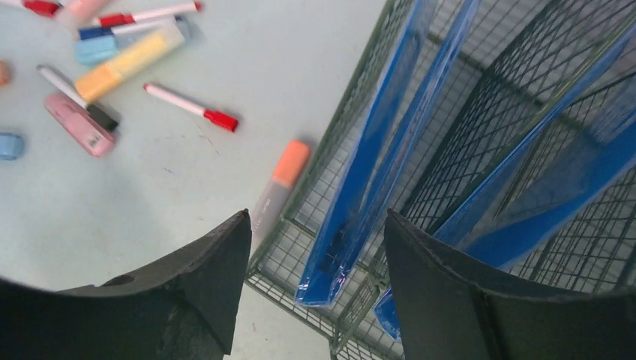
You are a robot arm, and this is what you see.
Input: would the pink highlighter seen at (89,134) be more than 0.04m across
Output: No.
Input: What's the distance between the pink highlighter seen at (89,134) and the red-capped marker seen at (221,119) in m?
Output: 0.131m.
